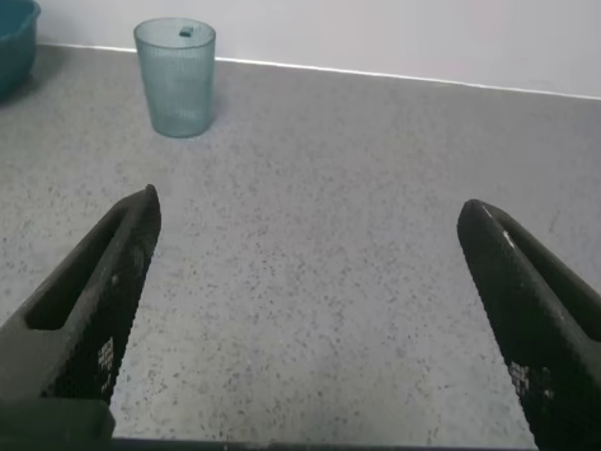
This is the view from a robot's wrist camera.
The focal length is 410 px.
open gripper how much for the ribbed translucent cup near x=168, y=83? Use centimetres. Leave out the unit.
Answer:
7.4
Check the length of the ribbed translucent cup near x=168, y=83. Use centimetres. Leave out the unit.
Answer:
13.3
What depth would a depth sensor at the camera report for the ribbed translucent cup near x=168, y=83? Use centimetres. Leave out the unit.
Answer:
43.2
